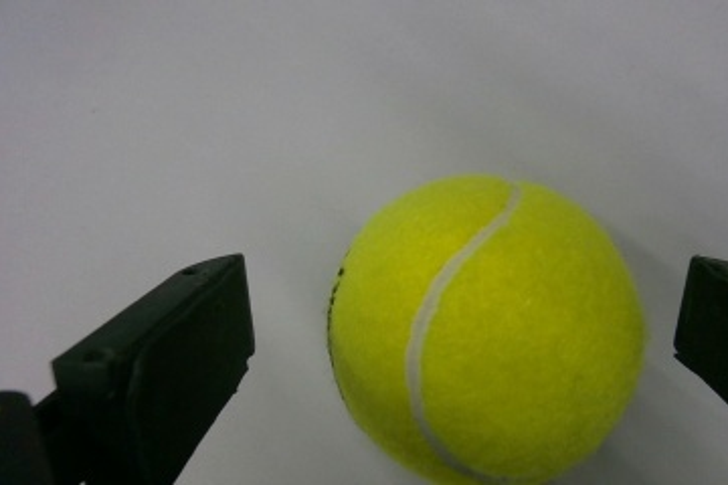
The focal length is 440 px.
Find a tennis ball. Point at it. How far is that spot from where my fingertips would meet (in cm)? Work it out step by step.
Where the fingertips would meet: at (460, 267), depth ≈ 11.2 cm
Tennis ball: at (488, 326), depth ≈ 6.8 cm
Forward = object depth - fingertip depth = 6.8 - 11.2 = -4.4 cm
Right of the fingertips ≈ 0.1 cm
Down from the fingertips ≈ 0.6 cm
Straight-line distance = √(forward² + right² + down²) = √((-4.4)² + 0.1² + 0.6²) = 4.4 cm
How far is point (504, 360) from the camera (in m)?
0.067
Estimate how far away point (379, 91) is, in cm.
15.6
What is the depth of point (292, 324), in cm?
14.0
